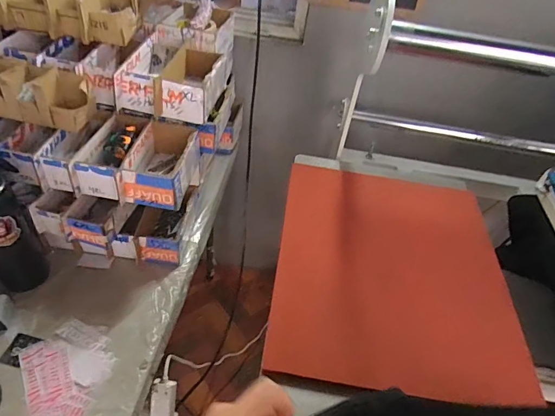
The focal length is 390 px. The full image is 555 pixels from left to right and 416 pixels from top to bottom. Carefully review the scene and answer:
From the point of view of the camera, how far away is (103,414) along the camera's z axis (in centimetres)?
58.6

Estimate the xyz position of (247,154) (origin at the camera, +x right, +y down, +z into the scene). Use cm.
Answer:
(-9.0, -16.2, 117.1)

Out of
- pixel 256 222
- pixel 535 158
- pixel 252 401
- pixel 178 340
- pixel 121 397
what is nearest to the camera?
pixel 252 401

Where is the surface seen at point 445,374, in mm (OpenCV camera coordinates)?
(252, 250, 579)

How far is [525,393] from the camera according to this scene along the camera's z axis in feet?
1.83

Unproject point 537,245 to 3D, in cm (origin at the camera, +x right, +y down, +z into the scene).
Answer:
(58.6, 8.3, 86.7)

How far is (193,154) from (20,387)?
47.0cm

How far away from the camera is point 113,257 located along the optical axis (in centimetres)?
77.3

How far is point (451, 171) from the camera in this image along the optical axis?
107.6cm

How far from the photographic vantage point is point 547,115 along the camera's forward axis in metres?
1.03

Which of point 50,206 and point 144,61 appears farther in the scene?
point 144,61

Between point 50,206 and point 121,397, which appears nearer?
point 121,397

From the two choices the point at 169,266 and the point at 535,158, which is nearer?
the point at 169,266

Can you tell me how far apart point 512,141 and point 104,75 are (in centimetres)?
100.2

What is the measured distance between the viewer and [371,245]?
2.297 ft

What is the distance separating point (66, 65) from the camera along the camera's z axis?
70.6 cm

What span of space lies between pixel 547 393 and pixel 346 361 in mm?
396

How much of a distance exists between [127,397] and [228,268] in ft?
2.94

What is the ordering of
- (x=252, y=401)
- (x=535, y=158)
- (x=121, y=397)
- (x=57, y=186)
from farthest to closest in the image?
(x=535, y=158)
(x=57, y=186)
(x=121, y=397)
(x=252, y=401)

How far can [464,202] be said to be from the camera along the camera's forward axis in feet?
2.50

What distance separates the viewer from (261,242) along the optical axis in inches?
50.50

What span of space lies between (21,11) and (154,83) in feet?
0.94

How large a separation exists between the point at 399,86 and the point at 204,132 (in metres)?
0.92
